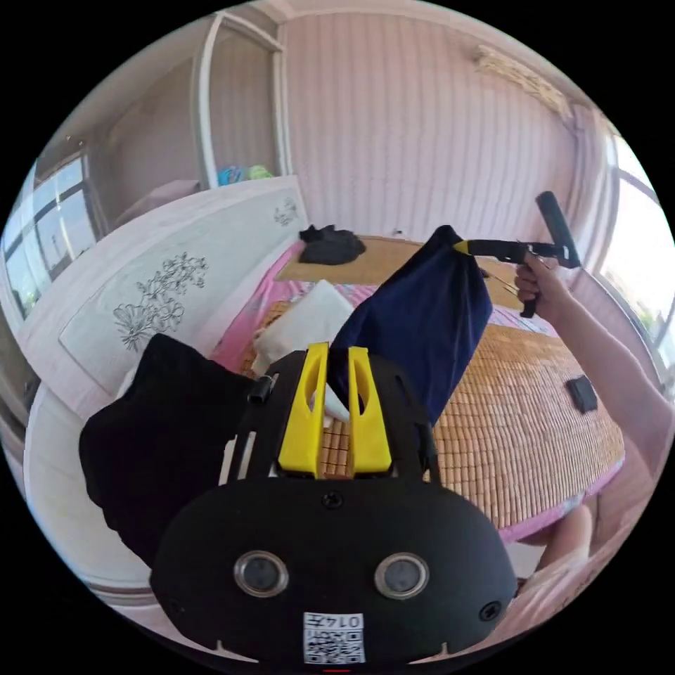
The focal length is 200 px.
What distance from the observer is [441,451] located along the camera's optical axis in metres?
0.459

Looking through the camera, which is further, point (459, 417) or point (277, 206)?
point (277, 206)

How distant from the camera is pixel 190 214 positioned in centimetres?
51.8

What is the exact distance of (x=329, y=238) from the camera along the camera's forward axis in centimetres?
133.7

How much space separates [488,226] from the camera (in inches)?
55.53

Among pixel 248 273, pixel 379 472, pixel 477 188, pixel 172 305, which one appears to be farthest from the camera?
pixel 477 188

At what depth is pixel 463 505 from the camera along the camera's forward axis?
41 mm

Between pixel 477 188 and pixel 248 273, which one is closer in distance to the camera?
pixel 248 273

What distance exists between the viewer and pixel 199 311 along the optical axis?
2.141ft

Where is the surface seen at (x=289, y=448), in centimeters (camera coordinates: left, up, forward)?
(1.8, -3.7, 6.5)

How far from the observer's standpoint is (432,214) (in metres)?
1.469

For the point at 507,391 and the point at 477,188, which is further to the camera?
the point at 477,188

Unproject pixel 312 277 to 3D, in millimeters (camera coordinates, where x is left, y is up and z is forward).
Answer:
(155, 393, 1107)

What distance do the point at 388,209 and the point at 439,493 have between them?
6.530ft

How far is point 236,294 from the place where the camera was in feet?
2.826

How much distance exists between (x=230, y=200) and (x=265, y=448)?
1.085 metres

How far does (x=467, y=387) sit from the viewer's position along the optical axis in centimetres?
59.9

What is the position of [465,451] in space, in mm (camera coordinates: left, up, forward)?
(-358, -302, 452)

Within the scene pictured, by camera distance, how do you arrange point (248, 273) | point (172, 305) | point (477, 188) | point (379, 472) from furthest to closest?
point (477, 188), point (248, 273), point (172, 305), point (379, 472)

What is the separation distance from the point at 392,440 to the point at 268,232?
1322 mm

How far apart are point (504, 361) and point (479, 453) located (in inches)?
17.47

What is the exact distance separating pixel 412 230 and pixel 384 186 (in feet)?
1.584

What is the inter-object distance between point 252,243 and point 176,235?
0.483 meters
